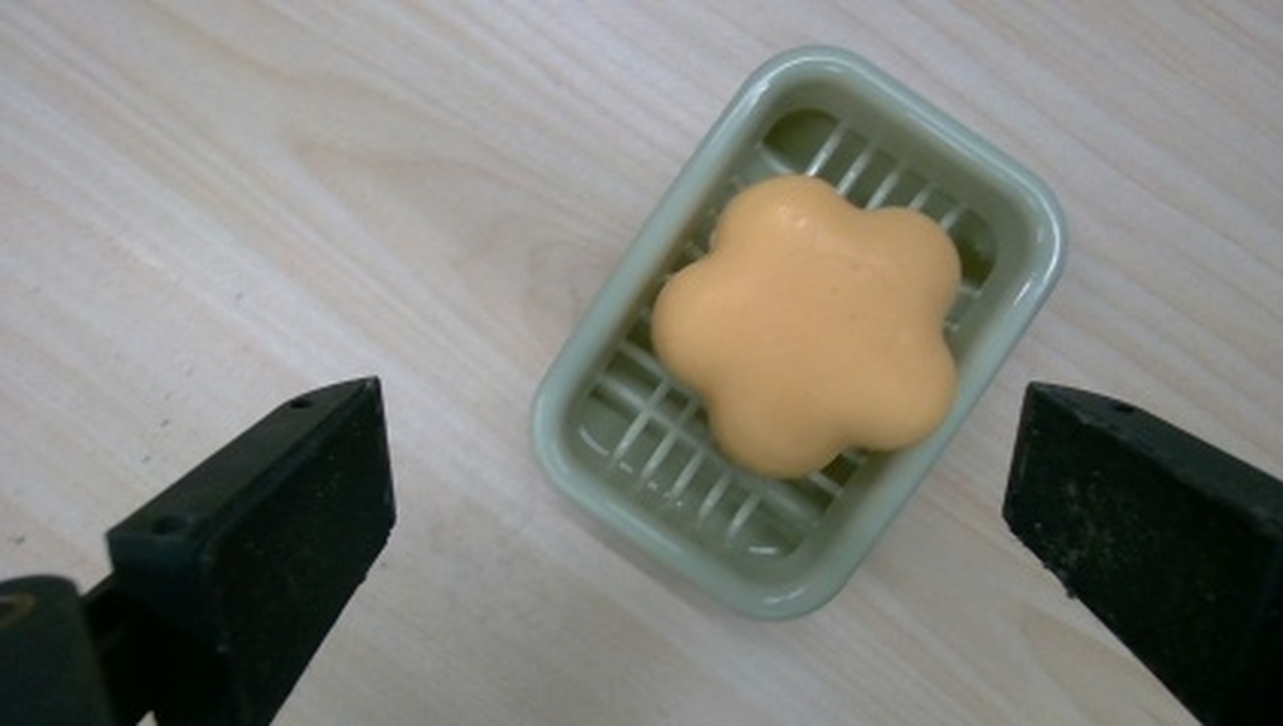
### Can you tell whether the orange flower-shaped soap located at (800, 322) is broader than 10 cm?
No

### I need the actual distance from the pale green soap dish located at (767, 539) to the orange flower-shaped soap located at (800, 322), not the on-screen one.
6.4 cm

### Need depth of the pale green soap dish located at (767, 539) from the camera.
16.7 cm

